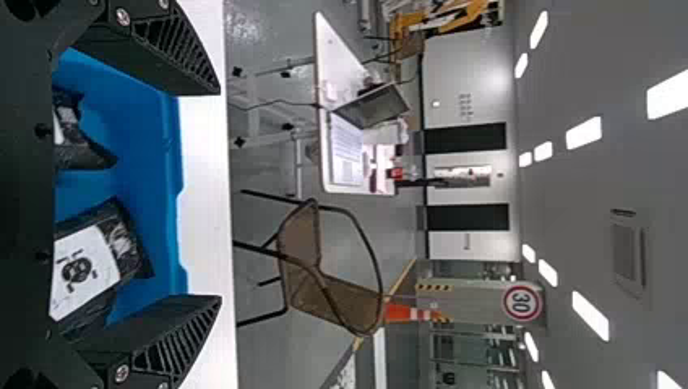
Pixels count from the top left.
1. Distance from camera to the spot at <666, 284>: does it exceed 6 metres? Yes or no?
No.
2. Distance from camera to the spot at <364, 41>: does it exceed 9.5 metres? Yes or no?
No.
3. Distance from camera to the spot at <229, 52>: does it exceed 1.4 metres? Yes or no?
Yes.
4. Distance from camera to the spot at <388, 33>: does it exceed 2.5 metres? Yes or no?
Yes.
5. Distance from camera to the spot at <515, 359>: does it exceed 14 metres? Yes or no?
No.
